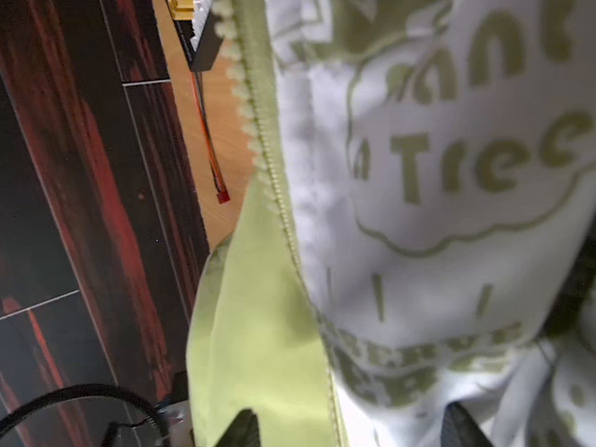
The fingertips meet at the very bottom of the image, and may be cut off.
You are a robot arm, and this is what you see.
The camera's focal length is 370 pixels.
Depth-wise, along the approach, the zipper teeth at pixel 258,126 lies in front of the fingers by 1 inch.
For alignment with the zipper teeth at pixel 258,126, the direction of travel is left.
